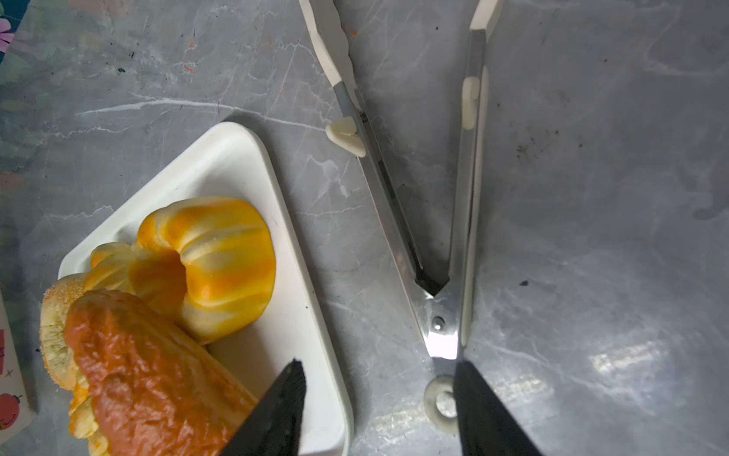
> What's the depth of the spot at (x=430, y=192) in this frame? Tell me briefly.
Maybe 15.4 centimeters.
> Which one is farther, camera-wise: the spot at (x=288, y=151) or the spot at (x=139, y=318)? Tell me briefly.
The spot at (x=288, y=151), by depth.
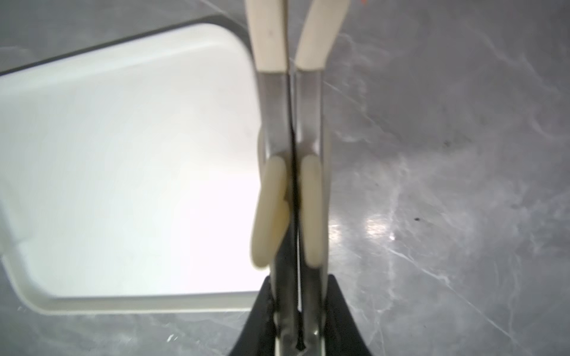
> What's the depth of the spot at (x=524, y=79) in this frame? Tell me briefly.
Maybe 13.6 centimeters.
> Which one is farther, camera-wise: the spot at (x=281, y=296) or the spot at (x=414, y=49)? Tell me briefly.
The spot at (x=414, y=49), by depth.
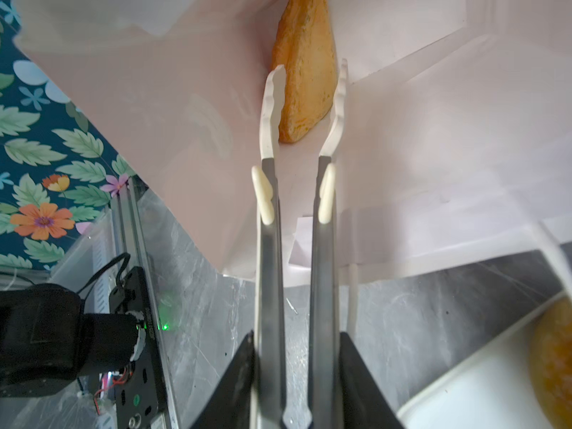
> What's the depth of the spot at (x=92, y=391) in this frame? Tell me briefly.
Maybe 35.7 centimeters.
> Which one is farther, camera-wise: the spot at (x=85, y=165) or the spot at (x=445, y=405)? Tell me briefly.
The spot at (x=85, y=165), by depth.
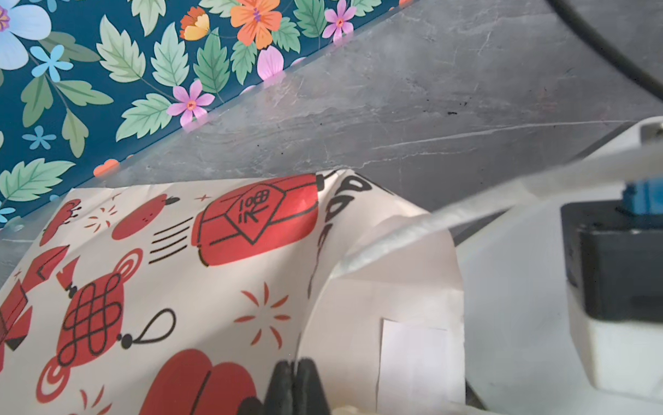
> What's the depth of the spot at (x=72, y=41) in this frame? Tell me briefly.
Maybe 34.2 centimeters.
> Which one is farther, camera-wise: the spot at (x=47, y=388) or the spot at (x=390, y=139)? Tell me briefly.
The spot at (x=390, y=139), by depth.
